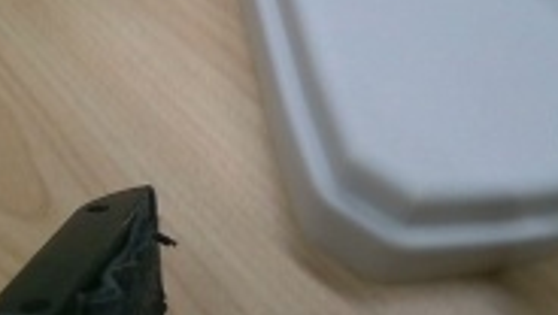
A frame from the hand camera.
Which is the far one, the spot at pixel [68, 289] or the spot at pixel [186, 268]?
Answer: spot at pixel [186, 268]
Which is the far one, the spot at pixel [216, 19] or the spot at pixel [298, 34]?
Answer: spot at pixel [216, 19]
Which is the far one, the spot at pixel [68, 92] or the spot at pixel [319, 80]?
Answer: spot at pixel [68, 92]
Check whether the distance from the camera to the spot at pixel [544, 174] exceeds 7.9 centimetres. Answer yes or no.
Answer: yes
